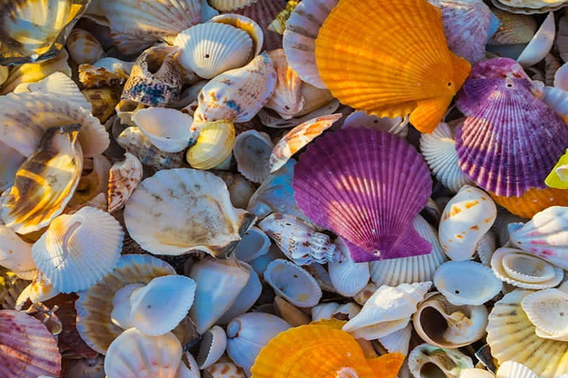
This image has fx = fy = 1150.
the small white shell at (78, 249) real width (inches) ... 1.2
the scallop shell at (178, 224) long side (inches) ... 1.7
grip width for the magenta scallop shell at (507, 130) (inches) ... 1.4
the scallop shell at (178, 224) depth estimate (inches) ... 15.0
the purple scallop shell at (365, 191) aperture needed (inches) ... 2.1
